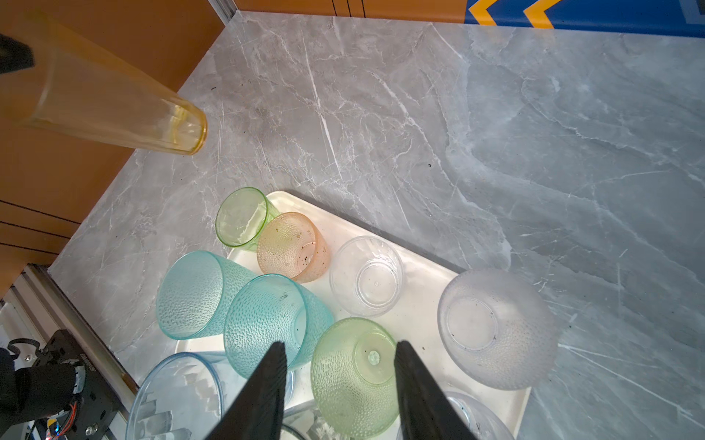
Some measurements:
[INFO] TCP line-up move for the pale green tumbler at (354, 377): Right: 1.0 centimeters and down: 10.7 centimeters
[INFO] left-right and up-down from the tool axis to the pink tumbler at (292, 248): Left: 5.3 centimeters and down: 6.6 centimeters
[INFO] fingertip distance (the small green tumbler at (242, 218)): 25.3 centimeters
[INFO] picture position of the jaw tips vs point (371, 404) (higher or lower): Higher
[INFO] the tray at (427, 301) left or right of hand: Right
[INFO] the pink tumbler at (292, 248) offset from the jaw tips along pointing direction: 16.3 centimeters
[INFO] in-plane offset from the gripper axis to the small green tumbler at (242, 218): Left: 12.3 centimeters and down: 5.9 centimeters
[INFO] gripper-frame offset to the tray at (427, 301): Right: 9.9 centimeters, down: 12.8 centimeters and forward: 15.0 centimeters
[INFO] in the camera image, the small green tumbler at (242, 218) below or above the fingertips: Above
